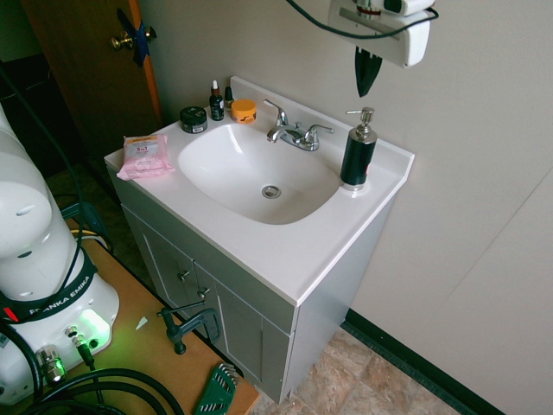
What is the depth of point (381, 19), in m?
0.542
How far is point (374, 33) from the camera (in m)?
0.562
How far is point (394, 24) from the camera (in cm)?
52.7
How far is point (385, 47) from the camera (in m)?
0.556
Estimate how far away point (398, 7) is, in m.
0.488
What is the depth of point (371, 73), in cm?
62.5
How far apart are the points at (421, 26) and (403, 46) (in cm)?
3.6
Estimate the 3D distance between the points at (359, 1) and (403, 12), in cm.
7.6
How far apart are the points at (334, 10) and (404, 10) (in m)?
0.166
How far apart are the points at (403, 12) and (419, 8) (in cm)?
2.3
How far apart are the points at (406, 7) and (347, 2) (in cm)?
13.4
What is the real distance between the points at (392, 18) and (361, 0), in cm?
5.7
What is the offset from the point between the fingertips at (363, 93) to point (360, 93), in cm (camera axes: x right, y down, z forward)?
-0.8, 0.3, -1.0
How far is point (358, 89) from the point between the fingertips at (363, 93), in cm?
1.7
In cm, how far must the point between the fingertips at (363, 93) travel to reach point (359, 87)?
2.0
